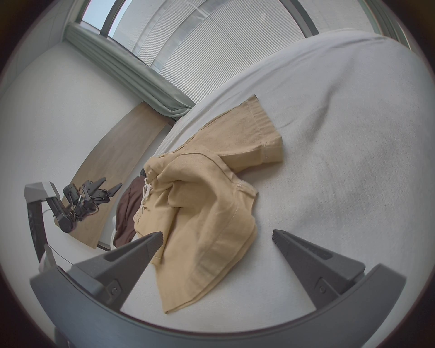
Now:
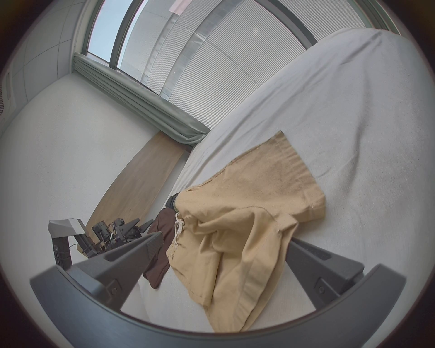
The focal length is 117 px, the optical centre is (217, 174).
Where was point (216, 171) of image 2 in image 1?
[189, 137]
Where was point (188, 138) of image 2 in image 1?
[171, 110]
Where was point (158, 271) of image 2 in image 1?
[125, 237]
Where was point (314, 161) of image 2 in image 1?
[278, 115]
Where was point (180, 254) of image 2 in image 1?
[144, 218]
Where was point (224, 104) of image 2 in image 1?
[212, 80]
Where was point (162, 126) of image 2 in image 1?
[145, 97]
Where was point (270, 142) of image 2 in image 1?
[242, 105]
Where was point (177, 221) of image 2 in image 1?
[146, 185]
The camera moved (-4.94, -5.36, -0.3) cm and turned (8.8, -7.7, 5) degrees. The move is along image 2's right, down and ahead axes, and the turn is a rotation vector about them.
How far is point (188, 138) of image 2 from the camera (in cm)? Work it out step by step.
In image 1: (171, 110)
Lens distortion: too large to triangulate
Estimated depth ~ 129.3 cm
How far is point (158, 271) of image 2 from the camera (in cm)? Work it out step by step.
In image 1: (125, 237)
Lens distortion: too large to triangulate
Estimated depth ~ 31.8 cm
